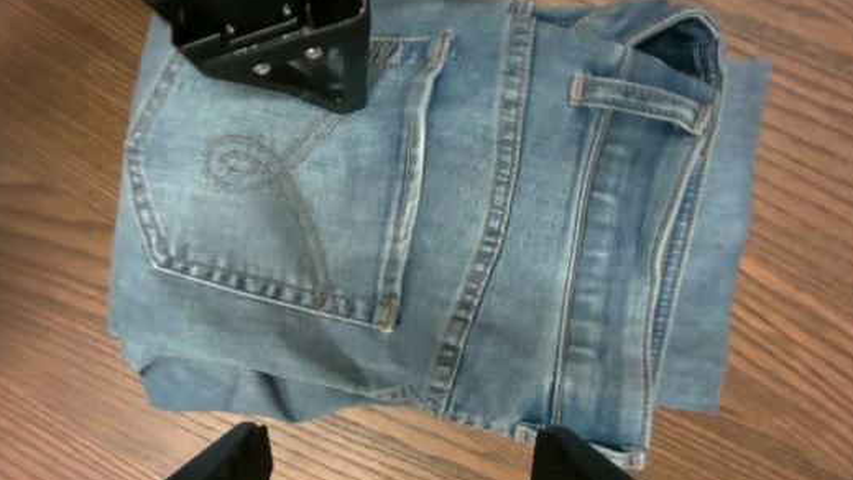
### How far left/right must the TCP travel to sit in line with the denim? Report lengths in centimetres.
2.2cm right

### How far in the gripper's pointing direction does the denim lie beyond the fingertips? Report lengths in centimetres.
Roughly 15.0cm

